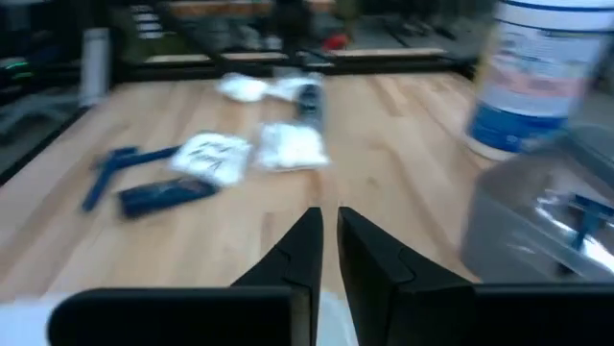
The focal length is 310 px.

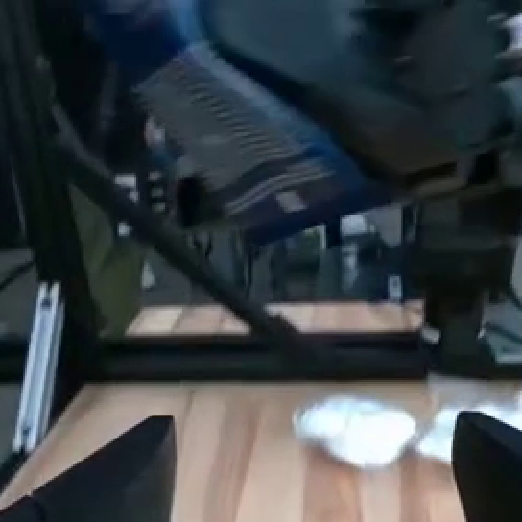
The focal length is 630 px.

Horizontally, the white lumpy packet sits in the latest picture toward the right.
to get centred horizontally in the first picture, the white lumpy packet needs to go right.
